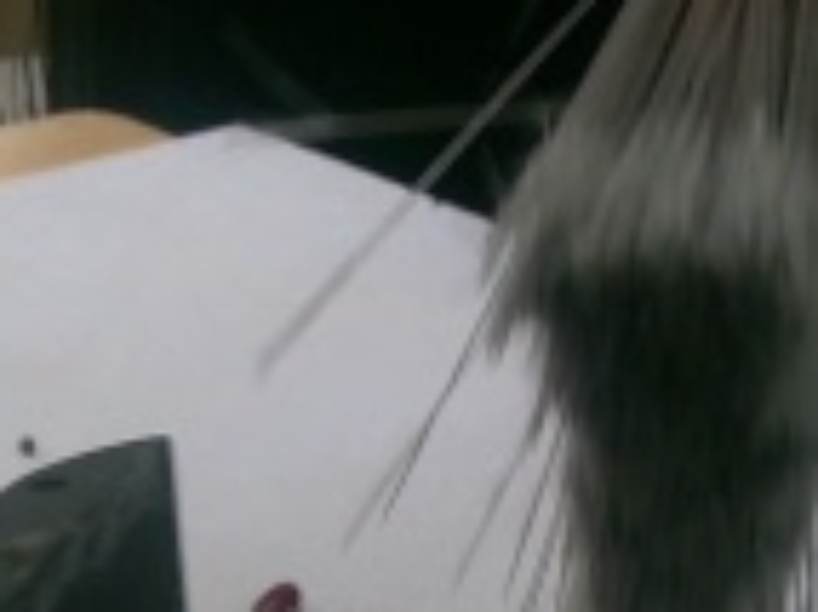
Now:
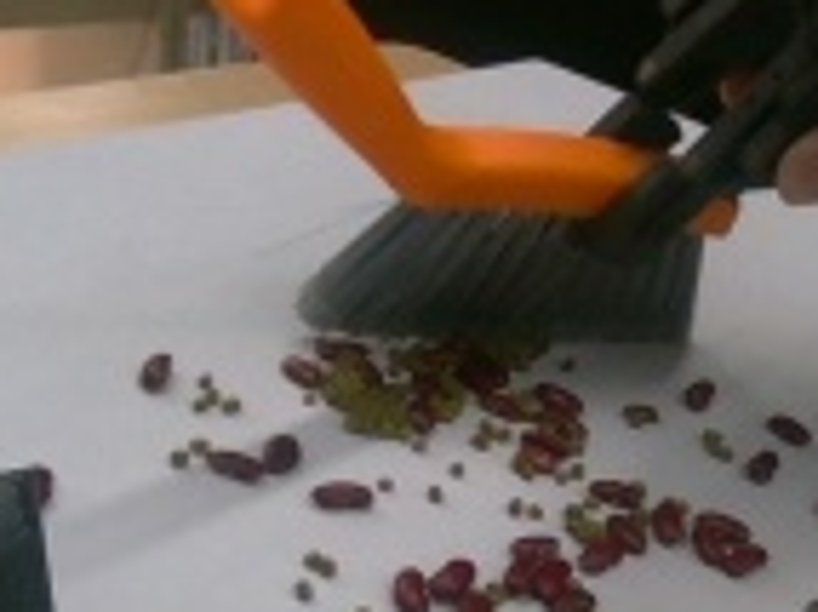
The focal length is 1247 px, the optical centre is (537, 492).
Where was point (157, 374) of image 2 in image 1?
out of view
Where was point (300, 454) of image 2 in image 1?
out of view
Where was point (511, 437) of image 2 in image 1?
out of view
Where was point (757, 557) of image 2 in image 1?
out of view
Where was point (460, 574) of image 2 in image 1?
out of view
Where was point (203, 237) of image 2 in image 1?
out of view
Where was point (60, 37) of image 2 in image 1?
out of view
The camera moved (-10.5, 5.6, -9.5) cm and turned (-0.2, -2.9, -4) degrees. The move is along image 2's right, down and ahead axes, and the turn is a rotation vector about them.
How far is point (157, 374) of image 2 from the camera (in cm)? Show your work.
In image 1: out of view, so can't triangulate
Depth by eye: about 35.3 cm
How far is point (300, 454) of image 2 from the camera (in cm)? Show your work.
In image 1: out of view, so can't triangulate
Depth by eye: about 33.7 cm
